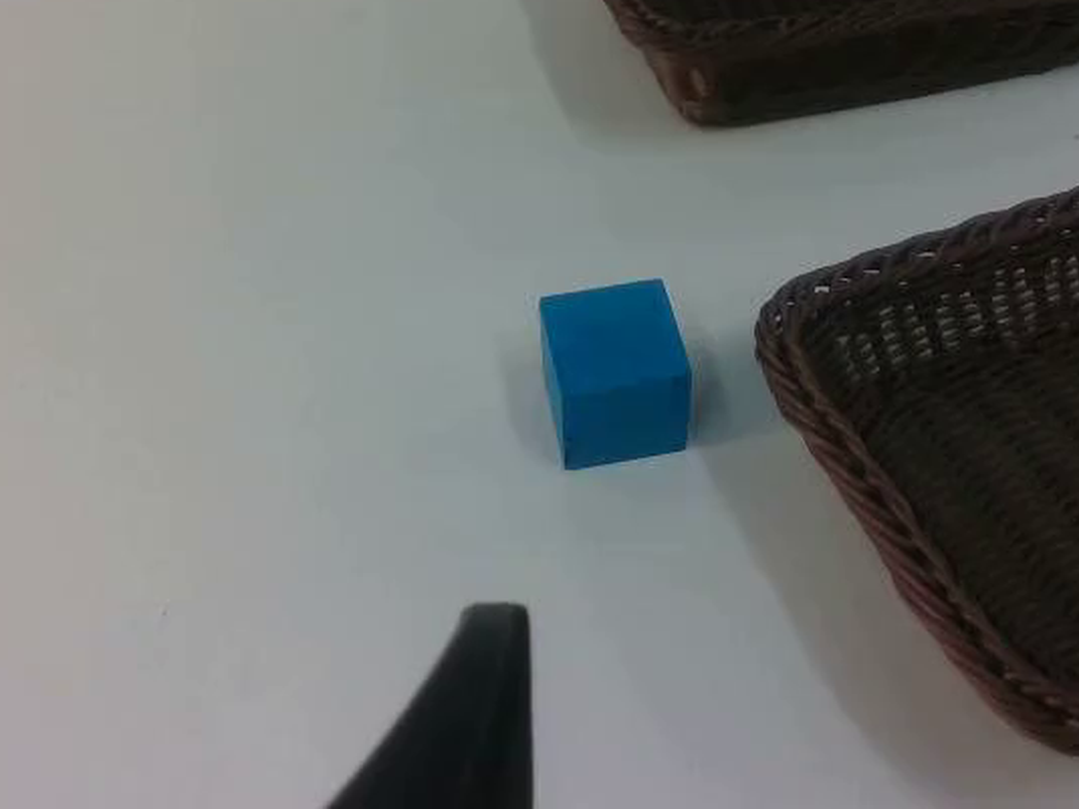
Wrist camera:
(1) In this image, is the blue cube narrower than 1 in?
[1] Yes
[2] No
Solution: 2
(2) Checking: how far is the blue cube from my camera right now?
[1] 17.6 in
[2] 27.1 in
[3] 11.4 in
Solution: 1
